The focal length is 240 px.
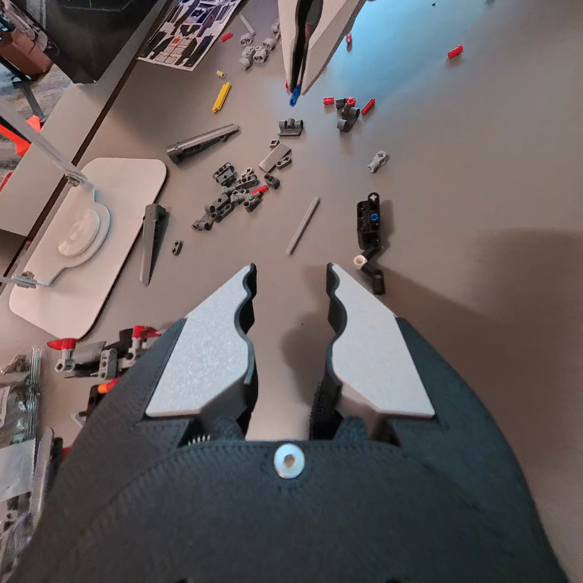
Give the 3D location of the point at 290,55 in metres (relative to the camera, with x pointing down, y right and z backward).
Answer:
(-0.159, -0.001, -0.165)

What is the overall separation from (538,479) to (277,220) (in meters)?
0.23

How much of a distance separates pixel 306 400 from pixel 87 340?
9.15 inches

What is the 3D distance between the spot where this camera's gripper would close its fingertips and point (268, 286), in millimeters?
55

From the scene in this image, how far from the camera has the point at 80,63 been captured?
40.3cm

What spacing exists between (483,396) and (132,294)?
29.6cm

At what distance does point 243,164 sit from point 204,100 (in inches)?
5.38

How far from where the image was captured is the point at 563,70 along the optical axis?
17.8 centimetres

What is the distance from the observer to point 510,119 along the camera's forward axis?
180mm

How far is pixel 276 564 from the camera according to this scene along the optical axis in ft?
0.12

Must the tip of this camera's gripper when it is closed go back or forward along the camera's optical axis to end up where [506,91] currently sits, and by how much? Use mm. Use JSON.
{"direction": "forward", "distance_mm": 35}

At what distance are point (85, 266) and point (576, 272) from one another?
0.42 metres

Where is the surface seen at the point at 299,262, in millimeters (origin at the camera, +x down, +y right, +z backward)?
(-24, 6, -200)

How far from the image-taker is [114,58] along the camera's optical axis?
0.43 metres

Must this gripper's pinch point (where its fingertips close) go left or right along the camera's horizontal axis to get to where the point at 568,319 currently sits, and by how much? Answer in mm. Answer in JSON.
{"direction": "right", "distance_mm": 154}

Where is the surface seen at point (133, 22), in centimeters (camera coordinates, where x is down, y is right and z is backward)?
(-47.7, -28.0, -43.5)

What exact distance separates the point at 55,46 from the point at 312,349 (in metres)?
0.61

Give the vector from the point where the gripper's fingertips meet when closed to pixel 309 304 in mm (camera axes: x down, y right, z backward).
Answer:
(25, 14, -34)

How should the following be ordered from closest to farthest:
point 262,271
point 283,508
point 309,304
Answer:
point 283,508
point 309,304
point 262,271

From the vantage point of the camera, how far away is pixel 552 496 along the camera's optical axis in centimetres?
11.8

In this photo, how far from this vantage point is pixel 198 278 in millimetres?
227

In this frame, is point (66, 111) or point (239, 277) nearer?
point (239, 277)

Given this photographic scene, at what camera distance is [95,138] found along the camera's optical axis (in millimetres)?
368

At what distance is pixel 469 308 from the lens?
153 millimetres

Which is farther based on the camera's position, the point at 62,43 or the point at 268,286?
the point at 62,43

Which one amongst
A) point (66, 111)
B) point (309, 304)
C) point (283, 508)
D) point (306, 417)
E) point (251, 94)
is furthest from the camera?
point (66, 111)
